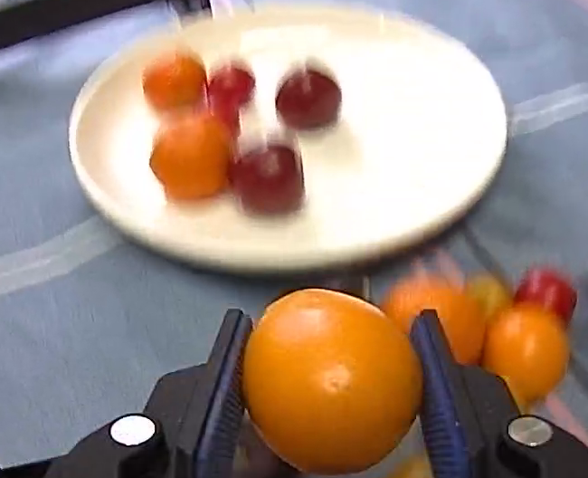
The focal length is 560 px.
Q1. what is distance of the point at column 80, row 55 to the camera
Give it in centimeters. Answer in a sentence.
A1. The point at column 80, row 55 appears at a camera distance of 42.9 cm.

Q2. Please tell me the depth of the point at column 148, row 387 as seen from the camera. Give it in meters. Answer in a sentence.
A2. The point at column 148, row 387 appears at a camera distance of 0.227 m.

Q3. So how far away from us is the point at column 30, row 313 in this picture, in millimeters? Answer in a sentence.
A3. The z-distance from the camera to the point at column 30, row 313 is 252 mm.

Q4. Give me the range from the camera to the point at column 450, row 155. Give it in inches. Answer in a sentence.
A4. Measured from the camera, the point at column 450, row 155 is 12.2 in away.

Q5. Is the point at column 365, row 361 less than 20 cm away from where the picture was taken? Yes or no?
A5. Yes

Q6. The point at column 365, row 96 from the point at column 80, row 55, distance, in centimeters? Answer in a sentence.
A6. The distance separating the point at column 365, row 96 and the point at column 80, row 55 is roughly 24.9 cm.

